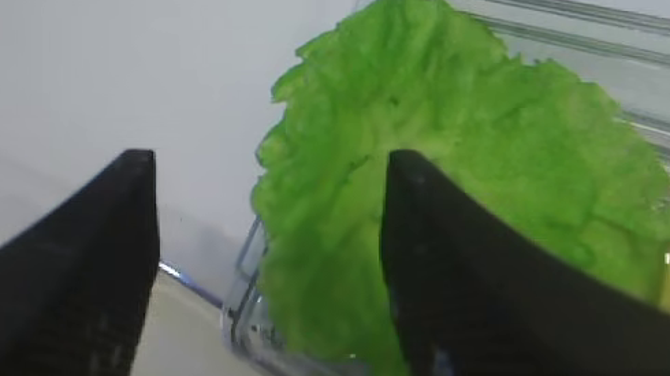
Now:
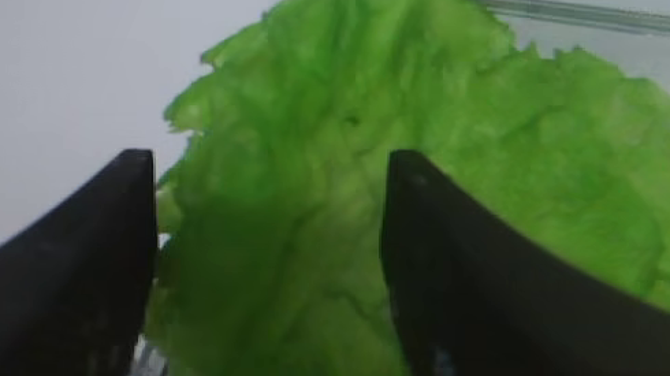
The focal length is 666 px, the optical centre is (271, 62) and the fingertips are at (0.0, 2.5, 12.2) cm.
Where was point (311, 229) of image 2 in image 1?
[361, 171]
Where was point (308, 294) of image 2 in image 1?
[358, 217]
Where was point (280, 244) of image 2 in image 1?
[342, 179]
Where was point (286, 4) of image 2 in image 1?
[352, 18]
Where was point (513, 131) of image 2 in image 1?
[501, 116]
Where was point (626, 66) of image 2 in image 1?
[583, 74]
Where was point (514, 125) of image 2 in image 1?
[503, 111]
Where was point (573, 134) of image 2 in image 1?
[542, 119]
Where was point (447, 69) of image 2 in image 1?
[459, 68]
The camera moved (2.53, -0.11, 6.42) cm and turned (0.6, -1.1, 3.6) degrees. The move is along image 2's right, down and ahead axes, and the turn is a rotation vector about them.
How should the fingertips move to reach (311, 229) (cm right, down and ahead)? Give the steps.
Match in image 1: (361, 171)
Lens distortion: small
Without the rotation = (361, 171) rotated by (-0.6, 1.1, -3.6) degrees = (381, 172)
Disparity in x = 381 - 311 = 70 px
Pixels from centre = 381 - 271 = 110 px
Depth = (focal length * move right - pixels from centre * move ahead) / disparity = (666 * 2.53 - 110 * 6.42) / 70 = (1684.98 - 706.2) / 70 = 978.78 / 70 = 14.0 cm
Right of the camera = (x - centre x) * depth / focal length = (311 - 271) * 14.0 / 666 = 0.8 cm
Down from the camera = (y - centre y) * depth / focal length = (229 - 62) * 14.0 / 666 = 3.5 cm
Offset = (right, down, depth) - fingertips = (0.8, 3.5, 14.0) - (0.0, 2.5, 12.2) = (0.8, 1.0, 1.8) cm
Between the fingers? maybe
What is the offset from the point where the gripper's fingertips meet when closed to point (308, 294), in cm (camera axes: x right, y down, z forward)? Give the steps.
Match in image 1: (358, 217)
Lens distortion: small
Without the rotation = (358, 217) rotated by (-0.6, 1.1, -3.6) degrees = (381, 219)
Disparity in y = 219 - 294 = -75 px
Pixels from centre = 219 - 62 = 157 px
Depth = (focal length * move down - pixels from centre * move ahead) / disparity = (666 * (-0.11) - 157 * 6.42) / (-75) = (-73.26 - 1007.94) / (-75) = -1081.2 / (-75) = 14.4 cm
Right of the camera = (x - centre x) * depth / focal length = (308 - 271) * 14.4 / 666 = 0.8 cm
Down from the camera = (y - centre y) * depth / focal length = (294 - 62) * 14.4 / 666 = 5.0 cm
Offset = (right, down, depth) - fingertips = (0.8, 5.0, 14.4) - (0.0, 2.5, 12.2) = (0.8, 2.5, 2.2) cm
Between the fingers? no
